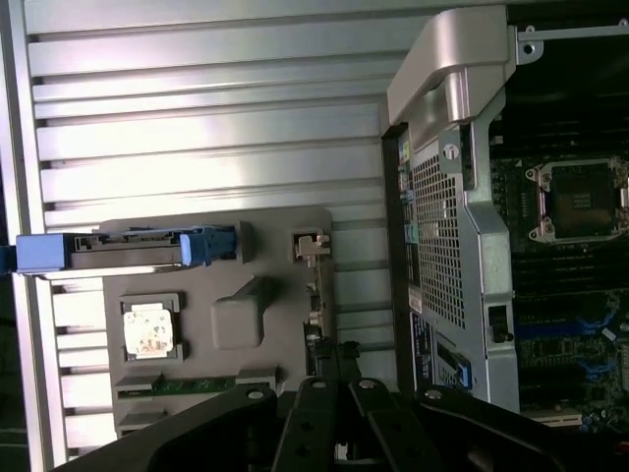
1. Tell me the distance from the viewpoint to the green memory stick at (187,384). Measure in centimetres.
35.3 centimetres.
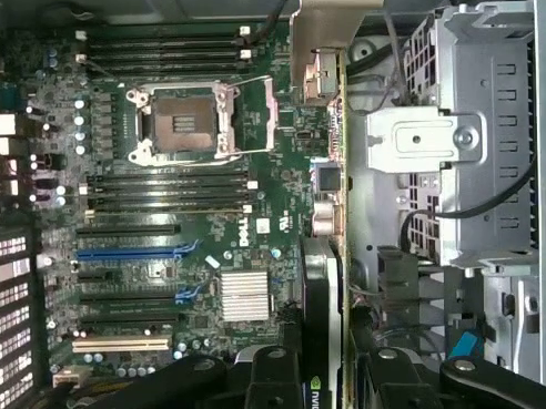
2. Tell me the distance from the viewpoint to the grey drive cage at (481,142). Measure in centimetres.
31.2 centimetres.
